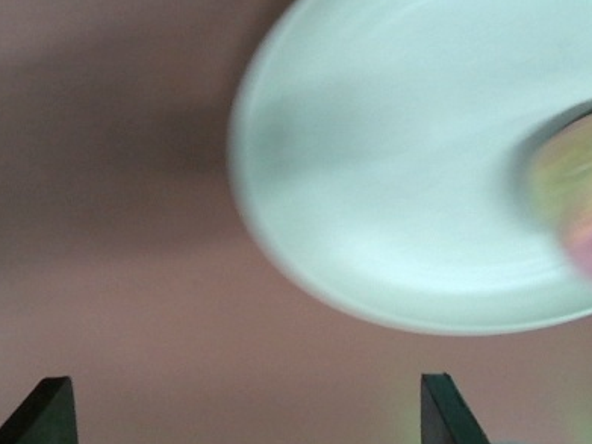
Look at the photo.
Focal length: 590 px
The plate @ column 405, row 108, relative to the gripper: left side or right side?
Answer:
right
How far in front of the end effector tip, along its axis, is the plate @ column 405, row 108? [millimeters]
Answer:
about 99 millimeters
